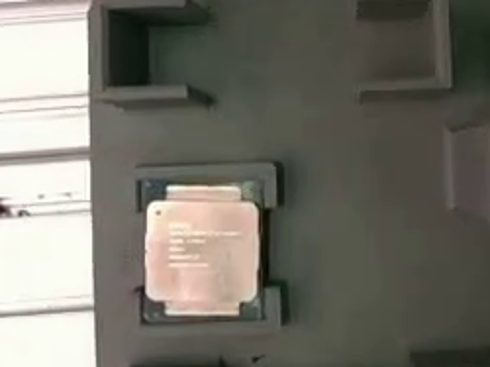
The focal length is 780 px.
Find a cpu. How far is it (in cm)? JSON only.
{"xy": [202, 250], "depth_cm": 29.5}
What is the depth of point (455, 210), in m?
0.312
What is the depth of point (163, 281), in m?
0.294
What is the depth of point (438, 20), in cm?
27.7
